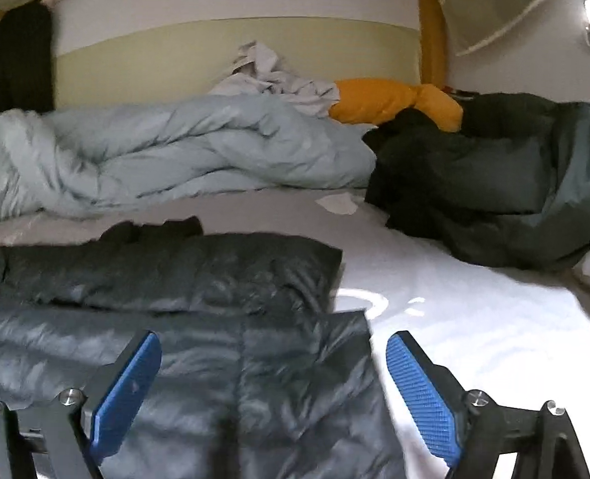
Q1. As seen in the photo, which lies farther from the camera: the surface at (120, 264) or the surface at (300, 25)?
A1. The surface at (300, 25) is further away.

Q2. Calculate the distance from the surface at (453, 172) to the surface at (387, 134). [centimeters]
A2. It's about 53.8 centimeters.

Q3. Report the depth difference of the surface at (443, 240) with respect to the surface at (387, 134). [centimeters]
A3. About -38.8 centimeters.

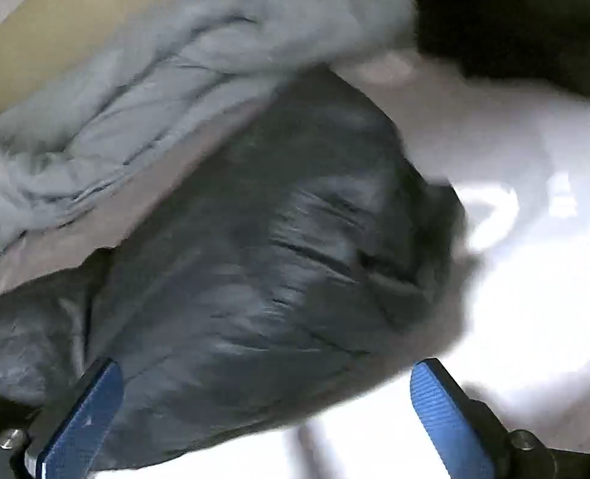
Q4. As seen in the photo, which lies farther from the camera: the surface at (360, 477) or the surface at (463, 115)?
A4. The surface at (463, 115) is further away.

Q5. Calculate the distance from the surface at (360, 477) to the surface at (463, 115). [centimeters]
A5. It's about 30.8 centimeters.

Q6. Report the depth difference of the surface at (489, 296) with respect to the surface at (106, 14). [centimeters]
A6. About -60.4 centimeters.

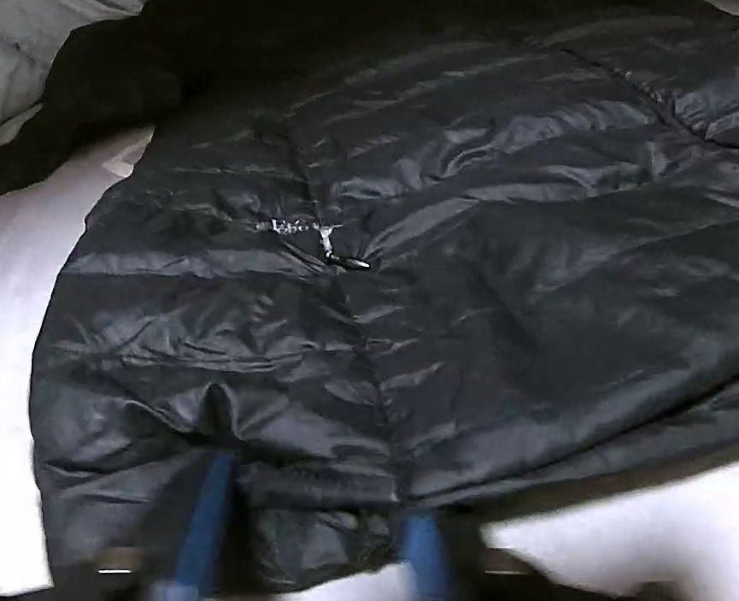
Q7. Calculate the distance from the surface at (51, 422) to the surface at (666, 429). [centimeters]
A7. It's about 15.2 centimeters.

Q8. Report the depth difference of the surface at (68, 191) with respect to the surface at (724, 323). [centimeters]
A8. About 21.7 centimeters.

